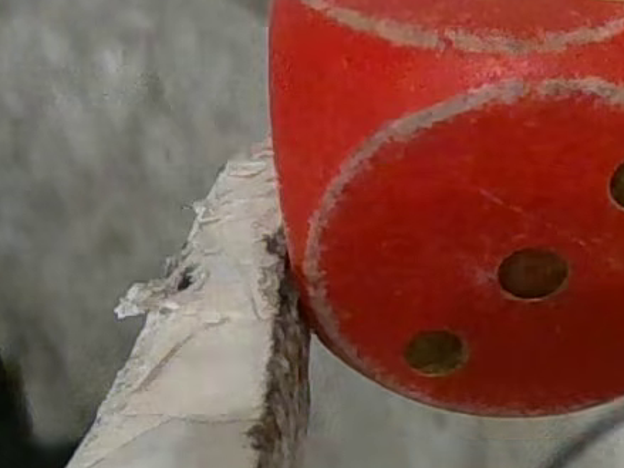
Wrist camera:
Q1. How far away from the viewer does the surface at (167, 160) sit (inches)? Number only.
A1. 20.7

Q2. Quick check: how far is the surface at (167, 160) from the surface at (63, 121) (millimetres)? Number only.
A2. 61

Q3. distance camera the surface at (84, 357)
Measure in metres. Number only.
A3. 0.569

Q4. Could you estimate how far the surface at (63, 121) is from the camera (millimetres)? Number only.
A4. 532

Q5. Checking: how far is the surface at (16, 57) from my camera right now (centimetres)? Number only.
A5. 52.7

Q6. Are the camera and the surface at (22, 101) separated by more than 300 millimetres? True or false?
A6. true

